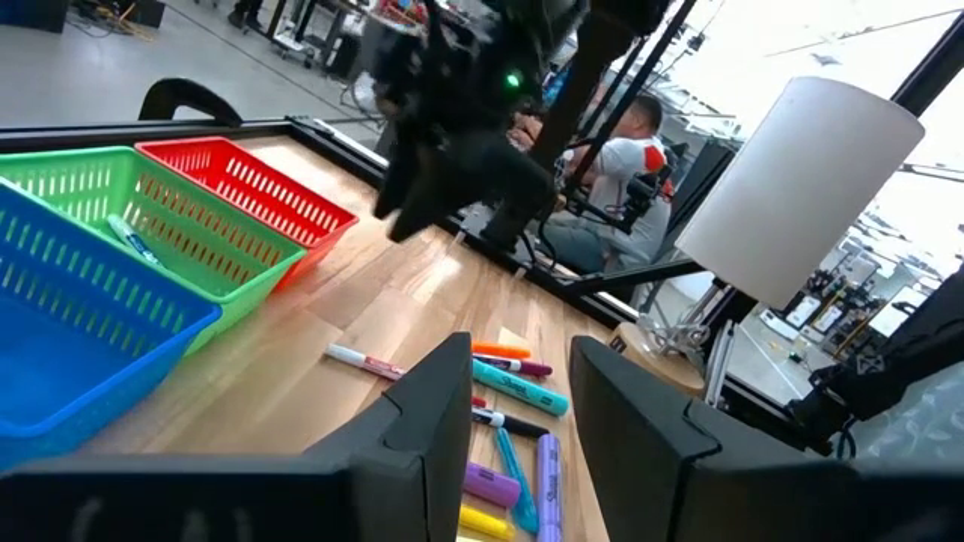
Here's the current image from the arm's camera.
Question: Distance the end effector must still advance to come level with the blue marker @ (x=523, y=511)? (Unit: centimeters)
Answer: Close to 15.7 centimeters.

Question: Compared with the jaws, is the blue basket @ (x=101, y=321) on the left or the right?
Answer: Confirmed: left.

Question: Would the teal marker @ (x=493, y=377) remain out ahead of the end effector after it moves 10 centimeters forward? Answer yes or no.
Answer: Yes

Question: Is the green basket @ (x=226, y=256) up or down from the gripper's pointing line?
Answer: The gripper should go down.

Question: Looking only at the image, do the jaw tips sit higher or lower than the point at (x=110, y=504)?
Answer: The jaw tips are higher in the image.

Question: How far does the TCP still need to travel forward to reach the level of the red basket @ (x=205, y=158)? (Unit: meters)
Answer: 0.356 meters along the approach axis.

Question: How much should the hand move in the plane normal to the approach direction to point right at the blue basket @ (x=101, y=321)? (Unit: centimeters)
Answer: Move 22.4 centimeters to the left and 6.0 centimeters down.

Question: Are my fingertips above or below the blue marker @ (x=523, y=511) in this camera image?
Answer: The fingertips appear above the blue marker @ (x=523, y=511) in the camera image.

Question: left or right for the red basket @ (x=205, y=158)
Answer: That's left.

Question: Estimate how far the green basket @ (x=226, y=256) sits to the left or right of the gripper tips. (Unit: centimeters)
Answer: 20.8 centimeters to the left, approximately.

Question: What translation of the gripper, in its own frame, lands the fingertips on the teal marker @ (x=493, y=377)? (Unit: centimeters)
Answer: In the end effector's own frame, reaching the teal marker @ (x=493, y=377) takes a move of 0.4 centimeters to the left, 18.5 centimeters down and 29.2 centimeters forward.

